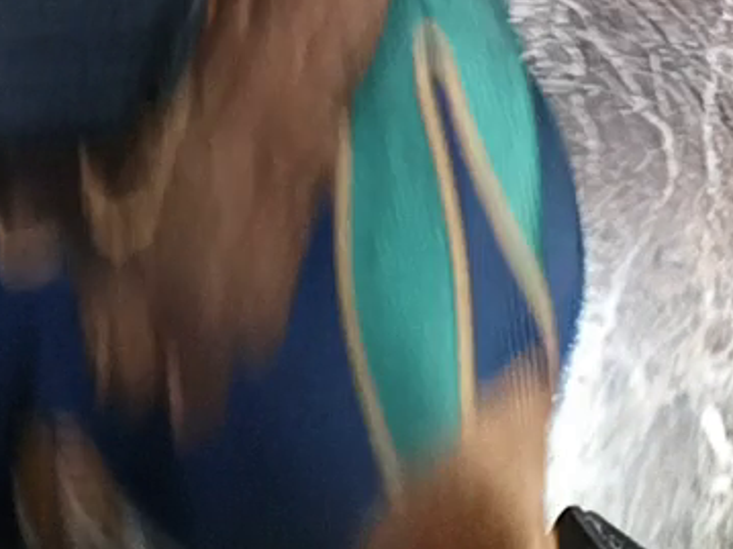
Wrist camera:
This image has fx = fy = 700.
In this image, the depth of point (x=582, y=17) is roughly 16 centimeters.
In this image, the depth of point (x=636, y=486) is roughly 12 centimeters.
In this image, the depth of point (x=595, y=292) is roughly 13 centimeters.
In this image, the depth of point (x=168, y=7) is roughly 5 centimeters.
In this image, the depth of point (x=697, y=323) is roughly 13 centimeters.
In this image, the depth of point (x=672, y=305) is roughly 13 centimeters.
